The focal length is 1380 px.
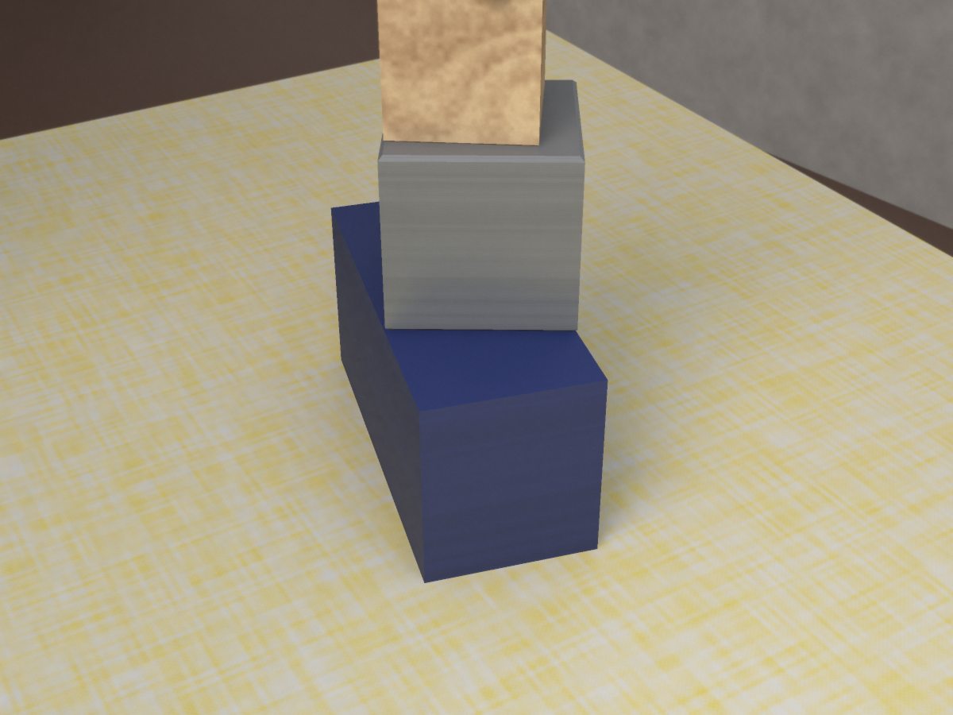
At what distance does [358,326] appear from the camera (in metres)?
0.386

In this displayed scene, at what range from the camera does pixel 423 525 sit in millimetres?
337

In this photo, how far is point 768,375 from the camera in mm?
424

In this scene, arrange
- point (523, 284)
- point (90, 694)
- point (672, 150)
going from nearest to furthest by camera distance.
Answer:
point (90, 694) < point (523, 284) < point (672, 150)

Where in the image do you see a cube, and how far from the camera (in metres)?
(485, 228), 0.329 metres

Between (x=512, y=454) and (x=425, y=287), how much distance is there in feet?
0.151

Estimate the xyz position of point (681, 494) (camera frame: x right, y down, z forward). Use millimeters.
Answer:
(56, 37, 376)

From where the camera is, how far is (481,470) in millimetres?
332

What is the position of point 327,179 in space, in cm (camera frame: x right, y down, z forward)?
(-5.8, -6.9, 53.7)

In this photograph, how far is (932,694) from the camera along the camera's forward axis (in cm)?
31.6

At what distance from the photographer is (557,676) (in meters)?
0.321

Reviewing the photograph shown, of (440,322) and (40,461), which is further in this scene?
(40,461)

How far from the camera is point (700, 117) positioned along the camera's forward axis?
585 mm

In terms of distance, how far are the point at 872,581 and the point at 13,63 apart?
2951 millimetres

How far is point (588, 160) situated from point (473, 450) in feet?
0.817

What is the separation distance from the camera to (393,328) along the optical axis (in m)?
0.345

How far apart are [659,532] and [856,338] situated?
0.120 meters

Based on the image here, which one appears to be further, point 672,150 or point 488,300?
point 672,150
